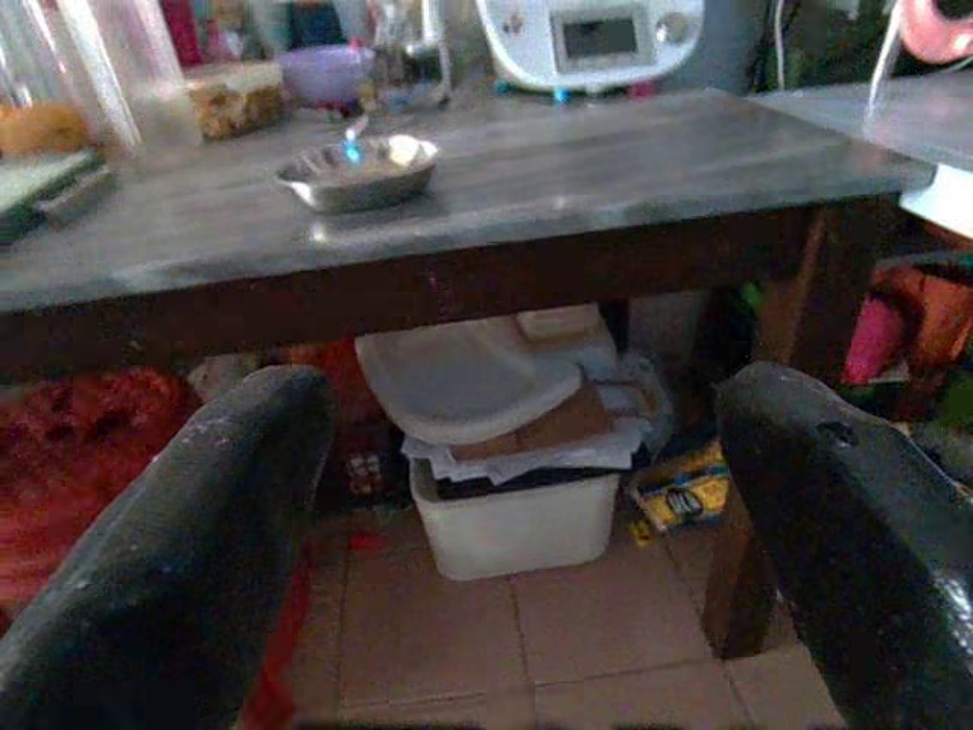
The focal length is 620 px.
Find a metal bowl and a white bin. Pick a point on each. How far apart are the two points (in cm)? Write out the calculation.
Metal bowl: at (356, 181), depth ~ 43.3 cm
White bin: at (555, 525), depth ~ 96.1 cm
Gap in the image plane ~ 42.3 cm
Depth gap = 96.1 - 43.3 = 52.8 cm
Straight-line distance = sqrt(gap in the image plane**2 + depth gap**2) = sqrt(42.3**2 + 52.8**2) = 67.7 cm
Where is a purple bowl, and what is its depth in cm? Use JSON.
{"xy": [323, 75], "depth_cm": 78.2}
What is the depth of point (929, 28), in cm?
68.5
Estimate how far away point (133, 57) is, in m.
0.599
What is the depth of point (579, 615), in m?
0.934
